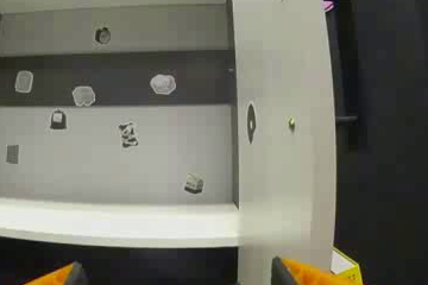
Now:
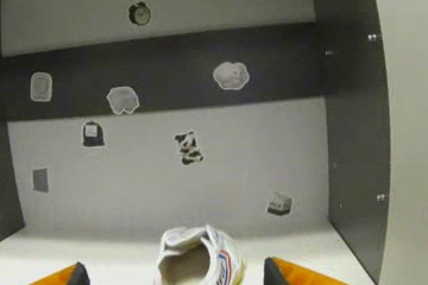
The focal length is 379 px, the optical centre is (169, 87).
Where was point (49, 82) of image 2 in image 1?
[30, 78]
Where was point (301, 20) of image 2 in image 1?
[217, 48]
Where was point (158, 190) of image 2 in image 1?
[101, 167]
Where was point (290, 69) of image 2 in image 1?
[206, 83]
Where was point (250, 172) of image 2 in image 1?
[171, 156]
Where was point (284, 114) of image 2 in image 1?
[200, 115]
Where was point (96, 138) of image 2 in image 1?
[60, 123]
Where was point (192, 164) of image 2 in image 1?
[129, 148]
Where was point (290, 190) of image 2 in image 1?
[202, 174]
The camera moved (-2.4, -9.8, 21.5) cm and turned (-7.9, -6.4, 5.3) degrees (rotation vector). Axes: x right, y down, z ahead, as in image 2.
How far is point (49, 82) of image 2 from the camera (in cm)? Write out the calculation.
Match in image 1: (30, 78)
Lens distortion: too large to triangulate
Estimated depth ~ 58.4 cm
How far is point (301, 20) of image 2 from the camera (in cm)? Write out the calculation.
Match in image 1: (217, 48)
Lens distortion: too large to triangulate
Estimated depth ~ 53.6 cm
